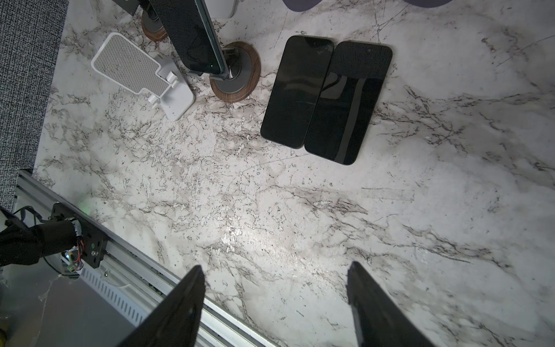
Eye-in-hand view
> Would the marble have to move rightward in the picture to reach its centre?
no
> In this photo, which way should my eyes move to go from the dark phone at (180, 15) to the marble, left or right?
right
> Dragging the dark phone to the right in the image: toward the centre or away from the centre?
toward the centre
